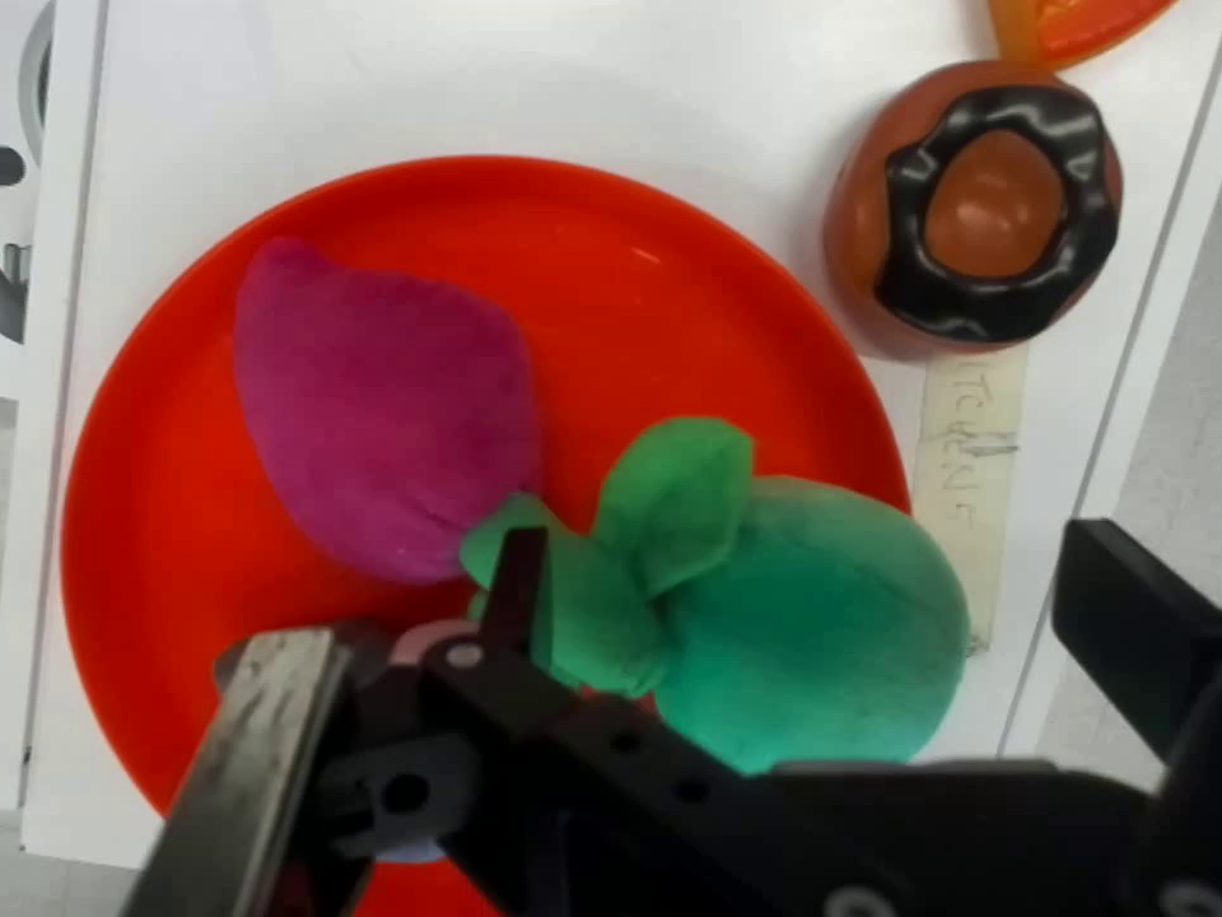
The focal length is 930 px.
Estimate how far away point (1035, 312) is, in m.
0.199
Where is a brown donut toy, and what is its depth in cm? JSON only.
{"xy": [976, 192], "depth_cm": 19.2}
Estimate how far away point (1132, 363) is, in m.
0.228
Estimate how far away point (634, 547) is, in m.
0.178
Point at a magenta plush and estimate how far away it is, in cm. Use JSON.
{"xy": [382, 377], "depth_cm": 17.3}
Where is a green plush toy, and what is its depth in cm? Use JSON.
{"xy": [756, 594], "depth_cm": 17.4}
